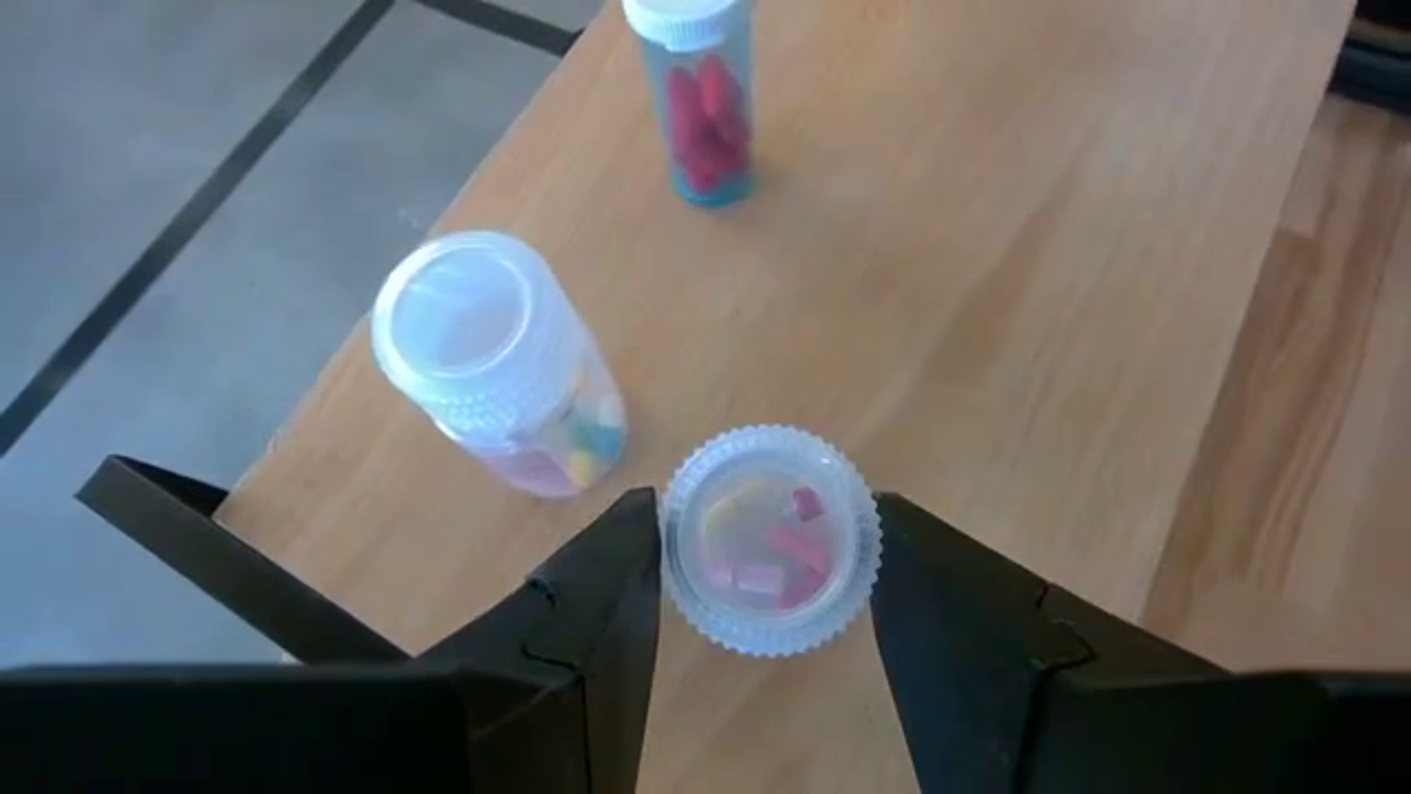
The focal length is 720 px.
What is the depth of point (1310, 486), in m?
0.285
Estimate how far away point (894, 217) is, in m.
0.180
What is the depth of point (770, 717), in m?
0.143
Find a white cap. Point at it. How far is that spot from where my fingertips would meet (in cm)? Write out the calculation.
Where the fingertips would meet: at (776, 528), depth ≈ 11.0 cm
White cap: at (477, 327), depth ≈ 11.7 cm
Ahead = object depth - fingertip depth = 11.7 - 11.0 = 0.7 cm
Right of the fingertips ≈ -4.8 cm
Down from the fingertips ≈ -3.1 cm
Straight-line distance = √(ahead² + right² + down²) = √(0.7² + (-4.8)² + (-3.1)²) = 5.8 cm
